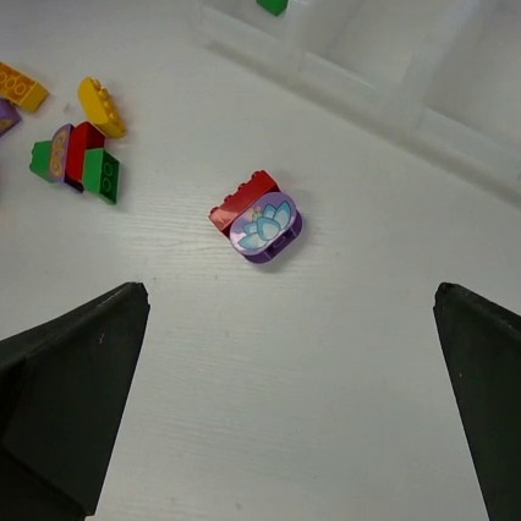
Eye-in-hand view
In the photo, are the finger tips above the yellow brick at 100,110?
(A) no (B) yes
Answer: A
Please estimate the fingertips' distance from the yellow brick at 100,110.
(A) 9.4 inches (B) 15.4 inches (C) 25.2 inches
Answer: B
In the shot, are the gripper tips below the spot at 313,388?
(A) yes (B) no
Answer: B
